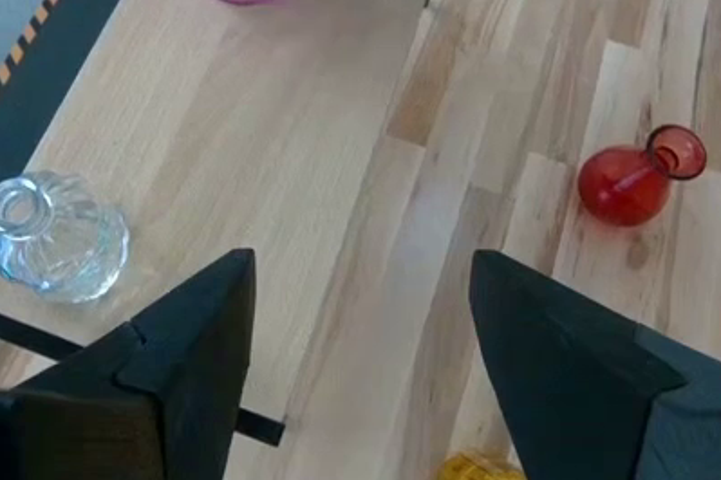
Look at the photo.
The estimated length of the red vase is 10.1 cm.
The red vase is at a depth of 45.0 cm.
From the image, the width of the red vase is estimated at 5.6 cm.
